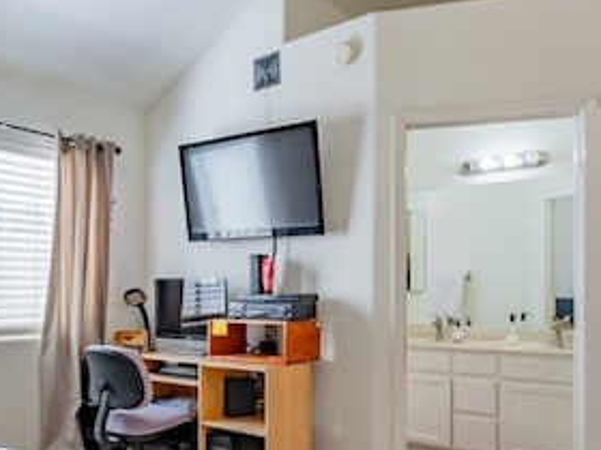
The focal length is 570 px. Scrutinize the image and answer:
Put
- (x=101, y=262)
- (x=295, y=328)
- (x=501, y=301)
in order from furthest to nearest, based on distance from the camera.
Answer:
(x=501, y=301), (x=101, y=262), (x=295, y=328)

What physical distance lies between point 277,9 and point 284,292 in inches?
66.4

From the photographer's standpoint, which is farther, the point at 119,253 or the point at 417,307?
the point at 417,307

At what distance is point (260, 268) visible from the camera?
344 centimetres

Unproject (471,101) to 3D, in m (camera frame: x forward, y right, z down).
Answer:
(3.19, 0.84, -0.60)

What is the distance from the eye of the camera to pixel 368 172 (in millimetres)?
3261

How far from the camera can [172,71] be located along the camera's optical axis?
13.3 feet

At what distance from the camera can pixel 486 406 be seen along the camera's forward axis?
153 inches

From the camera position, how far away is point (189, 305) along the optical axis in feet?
11.9

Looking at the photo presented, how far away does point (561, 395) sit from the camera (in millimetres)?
3681

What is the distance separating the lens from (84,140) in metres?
3.67

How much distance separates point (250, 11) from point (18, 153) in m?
1.69

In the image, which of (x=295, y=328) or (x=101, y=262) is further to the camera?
(x=101, y=262)

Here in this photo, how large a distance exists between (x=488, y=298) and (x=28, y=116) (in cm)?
349

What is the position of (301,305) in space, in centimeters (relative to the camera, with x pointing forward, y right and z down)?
(314, -1, 46)

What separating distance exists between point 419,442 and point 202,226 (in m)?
2.21

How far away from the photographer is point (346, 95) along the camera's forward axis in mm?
3385

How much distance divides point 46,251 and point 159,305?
81 centimetres

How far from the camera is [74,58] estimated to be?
3.59 metres

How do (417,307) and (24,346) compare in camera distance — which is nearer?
(24,346)

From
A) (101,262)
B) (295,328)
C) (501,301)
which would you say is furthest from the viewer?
(501,301)

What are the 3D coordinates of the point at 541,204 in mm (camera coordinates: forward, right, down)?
(4406, 1682, -105)

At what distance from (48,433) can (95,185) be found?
5.33ft
